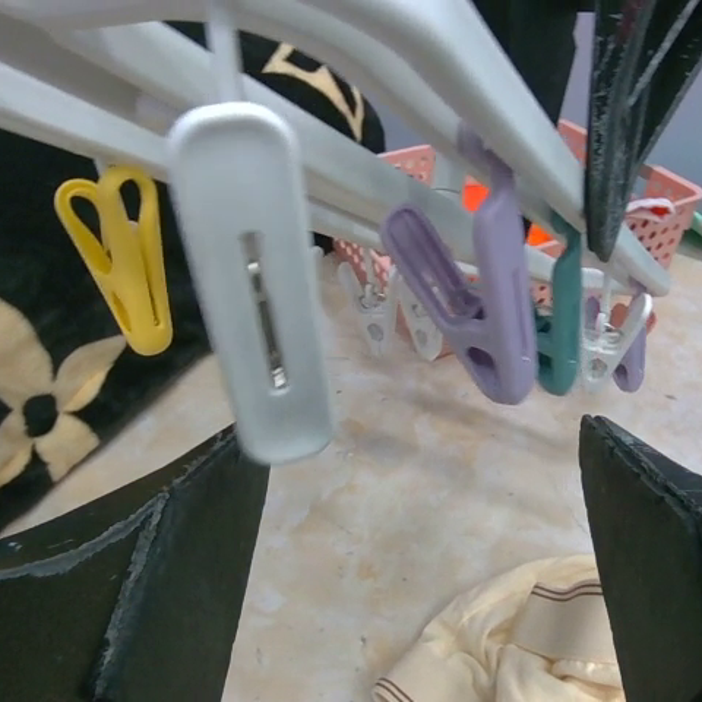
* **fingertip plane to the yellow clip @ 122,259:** 6.4 cm.
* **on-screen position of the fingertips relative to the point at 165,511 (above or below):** Above.
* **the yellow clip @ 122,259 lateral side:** Left.
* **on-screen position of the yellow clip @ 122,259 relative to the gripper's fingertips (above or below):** Above.
